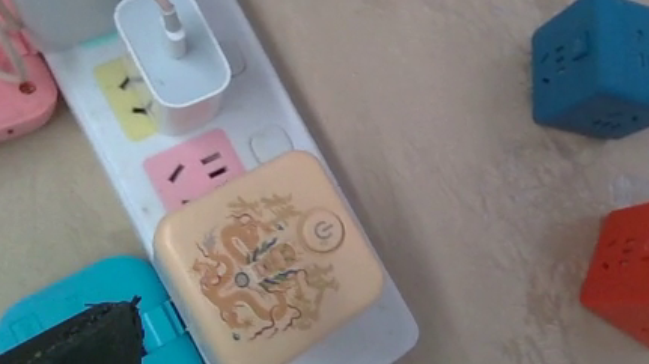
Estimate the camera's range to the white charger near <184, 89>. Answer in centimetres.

Approximately 19.2cm.

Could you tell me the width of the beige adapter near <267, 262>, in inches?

Approximately 2.2in.

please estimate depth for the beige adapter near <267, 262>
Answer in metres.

Approximately 0.169m.

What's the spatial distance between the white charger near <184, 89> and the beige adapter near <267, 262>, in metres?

Approximately 0.065m.

